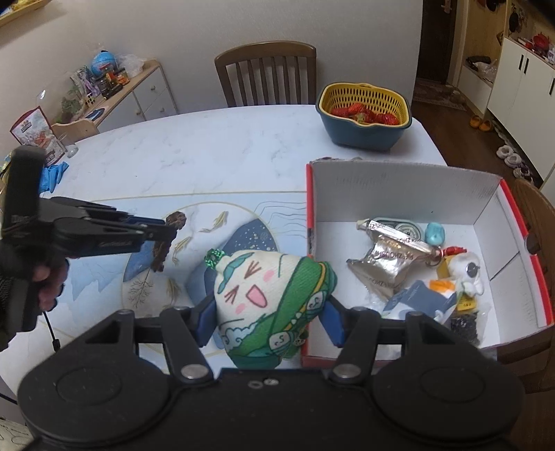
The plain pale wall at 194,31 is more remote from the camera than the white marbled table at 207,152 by 285mm.
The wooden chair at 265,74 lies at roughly 984mm from the camera.
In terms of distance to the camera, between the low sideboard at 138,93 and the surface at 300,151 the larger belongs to the low sideboard at 138,93.
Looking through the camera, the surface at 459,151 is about 1384mm away.
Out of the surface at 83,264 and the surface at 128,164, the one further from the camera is the surface at 128,164.
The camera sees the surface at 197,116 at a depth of 607mm.
